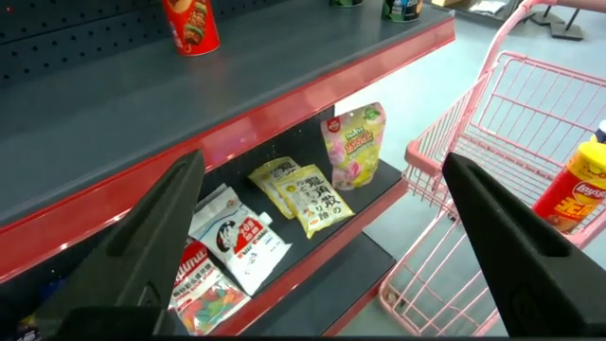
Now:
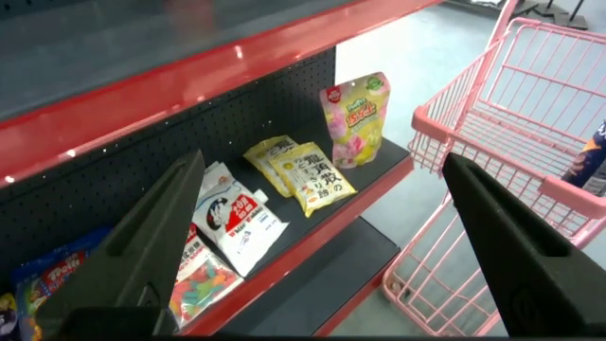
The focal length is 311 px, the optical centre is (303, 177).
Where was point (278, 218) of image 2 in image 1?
[282, 240]
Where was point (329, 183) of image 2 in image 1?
[328, 205]
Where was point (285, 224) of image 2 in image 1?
[288, 246]
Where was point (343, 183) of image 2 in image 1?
[341, 205]
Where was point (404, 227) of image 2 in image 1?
[401, 239]
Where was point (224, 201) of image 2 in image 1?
[232, 224]
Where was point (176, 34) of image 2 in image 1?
[198, 103]
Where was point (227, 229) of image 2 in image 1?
[235, 251]
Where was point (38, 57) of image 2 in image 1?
[82, 123]
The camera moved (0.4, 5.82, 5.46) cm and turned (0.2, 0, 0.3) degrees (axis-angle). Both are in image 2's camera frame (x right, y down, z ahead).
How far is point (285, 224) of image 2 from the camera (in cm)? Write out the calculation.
Match in image 1: (288, 246)
Lens distortion: small
Corrected for the turn = (288, 246) rotated by (-0.2, 0, -0.3) degrees = (288, 247)
Parallax in y = 247 - 224 = 23 px
Pixels from centre = 247 - 177 = 70 px
Depth = (focal length * move down - pixels from centre * move ahead) / parallax = (311 * 5.82 - 70 * 5.46) / 23 = (1810.02 - 382.2) / 23 = 1427.82 / 23 = 62.1 cm
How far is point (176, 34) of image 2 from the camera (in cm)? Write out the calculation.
Match in image 1: (198, 103)
Lens distortion: small
Corrected for the turn = (198, 103) rotated by (-0.2, 0, -0.3) degrees = (198, 105)
Parallax in y = 105 - 34 = 71 px
Pixels from centre = 105 - 177 = -72 px
Depth = (focal length * move down - pixels from centre * move ahead) / parallax = (311 * 5.82 - (-72) * 5.46) / 71 = (1810.02 - (-393.12)) / 71 = 2203.14 / 71 = 31.0 cm
